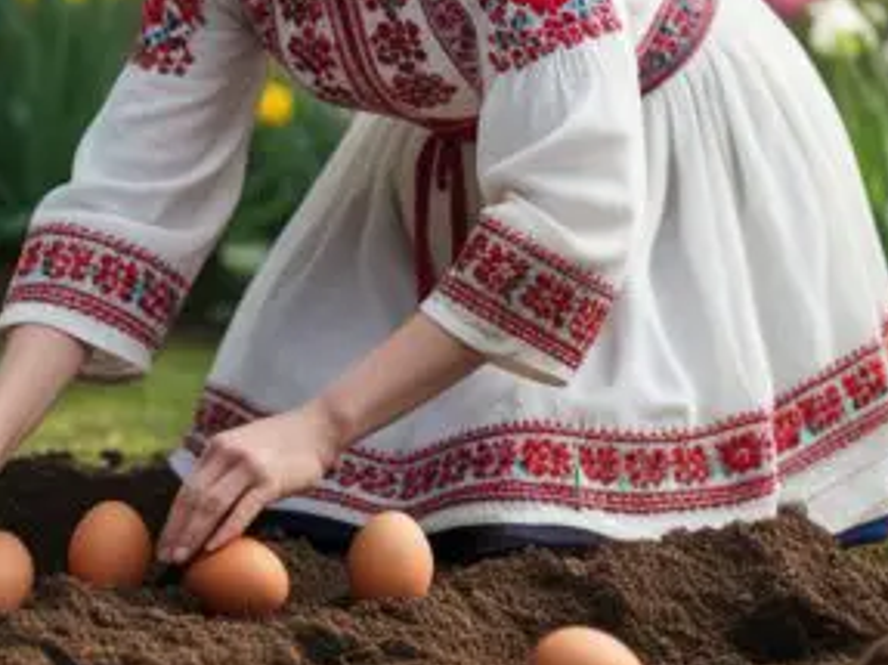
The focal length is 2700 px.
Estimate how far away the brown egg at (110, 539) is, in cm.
311.3
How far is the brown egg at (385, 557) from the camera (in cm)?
300.2
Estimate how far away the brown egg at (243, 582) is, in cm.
296.9
